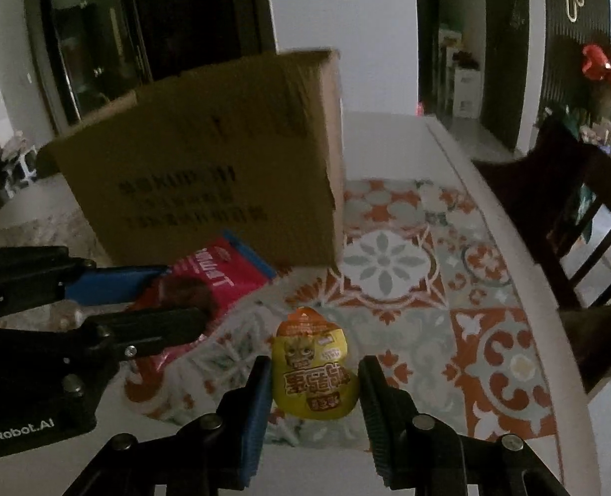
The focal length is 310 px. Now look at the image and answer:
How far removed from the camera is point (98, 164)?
0.632 feet

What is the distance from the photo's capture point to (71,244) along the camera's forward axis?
34.2 centimetres

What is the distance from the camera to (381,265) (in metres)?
0.235

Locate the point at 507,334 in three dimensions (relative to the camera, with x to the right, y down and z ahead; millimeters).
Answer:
(137, 55, 169)

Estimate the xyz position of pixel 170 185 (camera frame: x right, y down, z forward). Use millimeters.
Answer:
(-96, -46, 201)

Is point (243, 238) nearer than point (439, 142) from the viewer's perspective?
Yes

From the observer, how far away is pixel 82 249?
32.5cm

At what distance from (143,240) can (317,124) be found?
7.10 inches

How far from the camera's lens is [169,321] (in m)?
0.110

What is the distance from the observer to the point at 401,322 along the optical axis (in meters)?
0.191

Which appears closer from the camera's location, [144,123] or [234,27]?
[144,123]

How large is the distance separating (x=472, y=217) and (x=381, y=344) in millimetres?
174

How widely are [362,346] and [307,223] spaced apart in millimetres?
90

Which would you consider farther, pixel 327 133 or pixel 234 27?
pixel 234 27

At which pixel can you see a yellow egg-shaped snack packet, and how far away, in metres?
(315,377), 0.101 metres

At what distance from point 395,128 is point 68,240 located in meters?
0.547

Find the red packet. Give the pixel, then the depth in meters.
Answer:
[227,273], 0.134 meters

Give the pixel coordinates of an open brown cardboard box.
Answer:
[212, 173]

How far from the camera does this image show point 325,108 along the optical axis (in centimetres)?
16.0

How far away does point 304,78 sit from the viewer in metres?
0.145
